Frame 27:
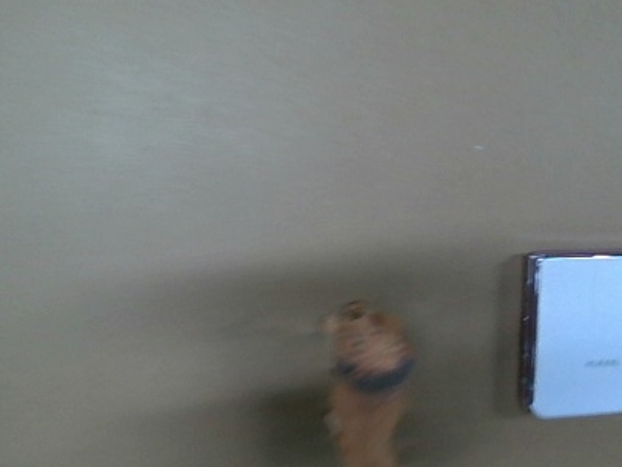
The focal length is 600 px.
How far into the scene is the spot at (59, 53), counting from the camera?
about 289 mm
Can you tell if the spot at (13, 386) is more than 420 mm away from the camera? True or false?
false
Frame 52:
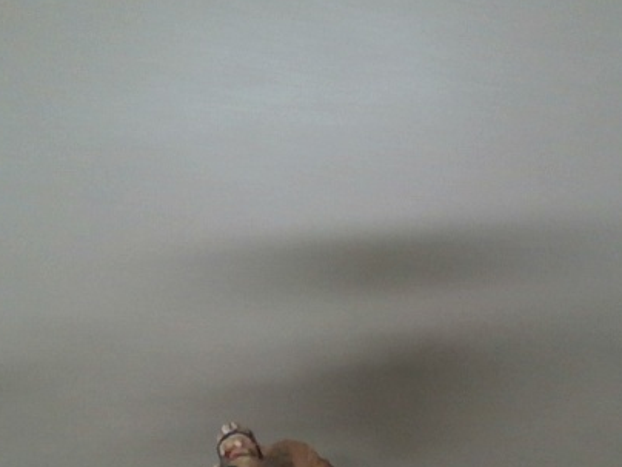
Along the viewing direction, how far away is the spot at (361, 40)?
about 297 mm
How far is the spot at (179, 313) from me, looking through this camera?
about 320 mm
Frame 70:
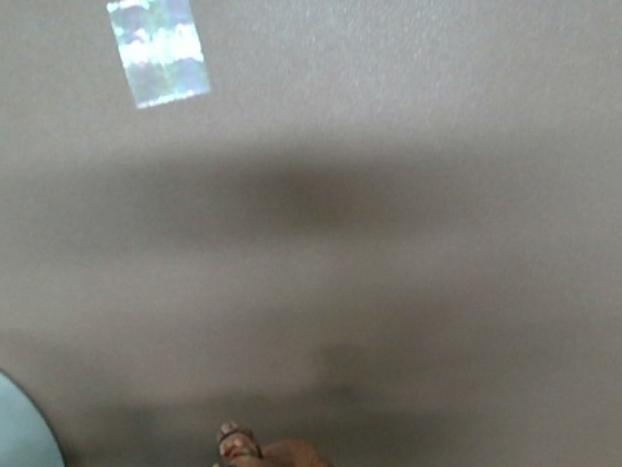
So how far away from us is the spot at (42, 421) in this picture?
about 204 mm
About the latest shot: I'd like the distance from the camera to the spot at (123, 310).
about 198 mm
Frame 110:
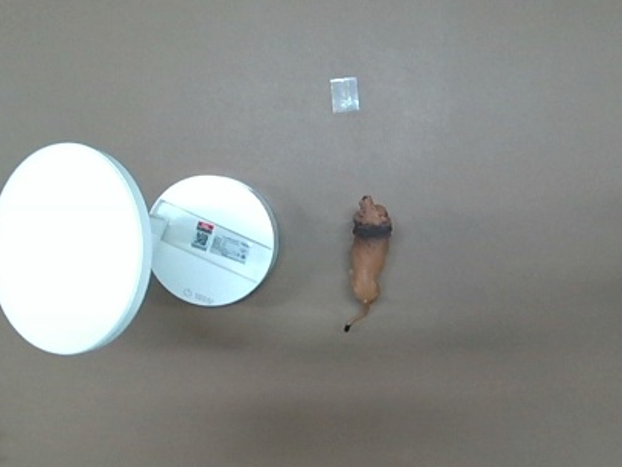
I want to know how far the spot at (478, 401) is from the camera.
about 562 mm
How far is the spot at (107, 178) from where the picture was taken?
about 325 mm
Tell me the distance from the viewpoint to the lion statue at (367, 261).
about 517 mm
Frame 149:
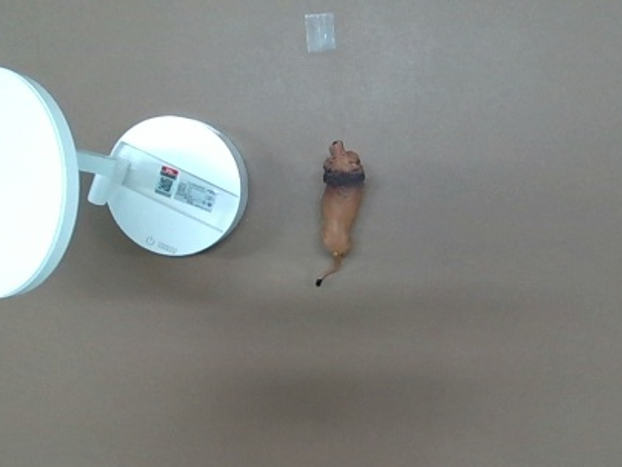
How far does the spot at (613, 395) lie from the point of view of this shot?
about 537 mm
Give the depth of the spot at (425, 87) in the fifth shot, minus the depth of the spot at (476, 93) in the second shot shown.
225 mm
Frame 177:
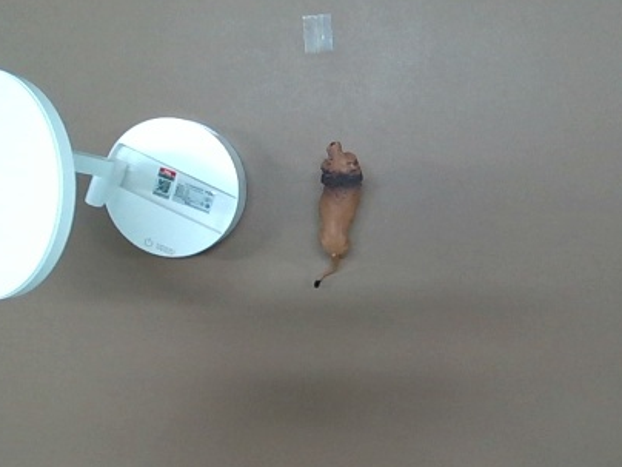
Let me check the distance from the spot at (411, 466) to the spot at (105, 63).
about 464 mm
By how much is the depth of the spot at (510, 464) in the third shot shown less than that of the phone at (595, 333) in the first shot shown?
98 mm
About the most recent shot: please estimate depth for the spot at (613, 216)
about 520 mm
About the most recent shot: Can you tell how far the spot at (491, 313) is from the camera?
about 537 mm
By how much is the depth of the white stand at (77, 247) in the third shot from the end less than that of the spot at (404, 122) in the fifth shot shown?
196 mm
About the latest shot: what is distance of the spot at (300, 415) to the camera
about 561 mm
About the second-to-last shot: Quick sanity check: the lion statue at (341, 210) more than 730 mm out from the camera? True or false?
false
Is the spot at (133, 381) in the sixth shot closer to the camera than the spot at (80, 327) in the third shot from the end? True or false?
false
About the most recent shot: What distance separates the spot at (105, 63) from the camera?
about 539 mm
